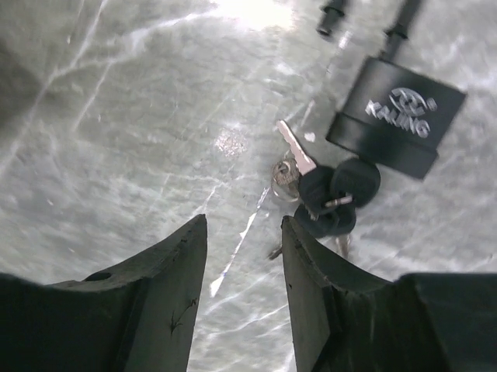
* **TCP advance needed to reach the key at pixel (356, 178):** 3.3 cm
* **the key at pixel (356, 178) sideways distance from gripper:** right: 6.3 cm
